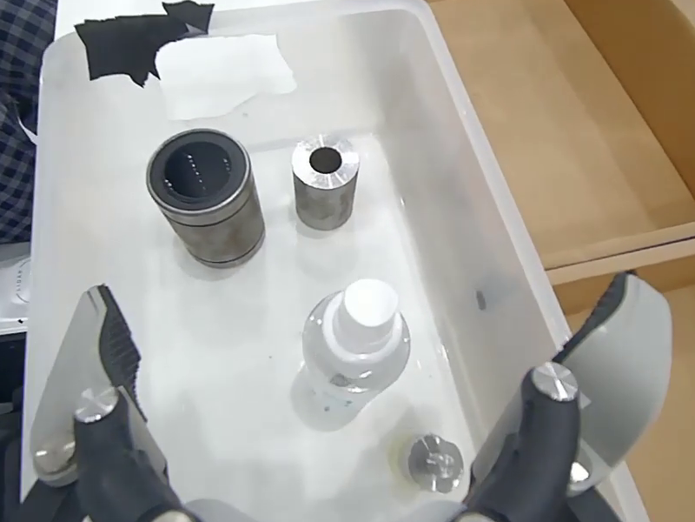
**How far is the small bottle seen at x=352, y=354 located from the metal knob seen at x=437, y=463?
[1] 11.5 cm
[2] 16.1 cm
[3] 5.9 cm
[4] 8.2 cm**
[1] 11.5 cm

**At what distance from the camera does the metal knob seen at x=437, y=463 appear?
[1] 40.0 cm
[2] 20.5 cm**
[2] 20.5 cm

**Would the steel bushing seen at x=325, y=184 go between two walls 1.7 cm apart?
[1] Yes
[2] No**
[2] No

**which is larger the steel bushing seen at x=325, y=184 or the linear bearing seen at x=205, y=200
[1] the linear bearing
[2] the steel bushing**
[1] the linear bearing

**To pick up the linear bearing seen at x=205, y=200, how wide is it across?
[1] 8.3 cm
[2] 4.8 cm
[3] 2.8 cm**
[2] 4.8 cm

**Please determine how far apart the linear bearing seen at x=205, y=200 and the steel bushing seen at x=325, y=184 are.
[1] 4.3 cm
[2] 6.4 cm
[3] 9.6 cm
[4] 14.4 cm**
[2] 6.4 cm

